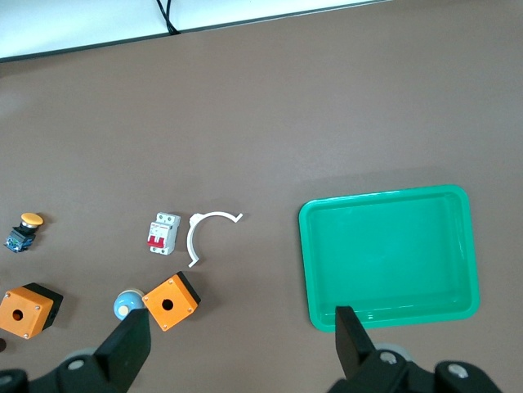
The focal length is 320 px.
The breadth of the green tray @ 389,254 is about 13.2 inches.
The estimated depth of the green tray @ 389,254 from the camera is 25.3 inches.
